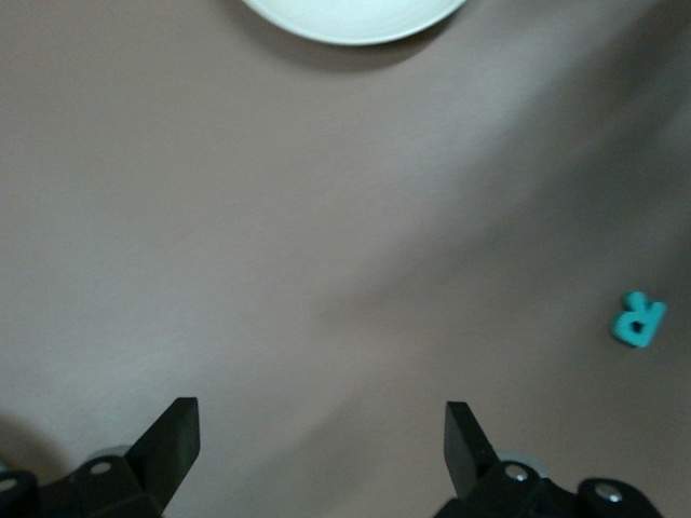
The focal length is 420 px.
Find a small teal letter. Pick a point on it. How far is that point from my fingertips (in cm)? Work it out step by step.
Where the fingertips would meet: at (322, 421), depth ~ 16.4 cm
Small teal letter: at (634, 326), depth ~ 29.2 cm
Forward = object depth - fingertip depth = 29.2 - 16.4 = 12.8 cm
Right of the fingertips ~ 21.1 cm
Down from the fingertips ~ -1.8 cm
Total distance = sqrt(forward**2 + right**2 + down**2) = sqrt(12.8**2 + 21.1**2 + (-1.8)**2) = 24.7 cm
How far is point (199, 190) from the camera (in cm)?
28.9
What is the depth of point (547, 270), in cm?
29.4
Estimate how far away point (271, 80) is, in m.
0.290
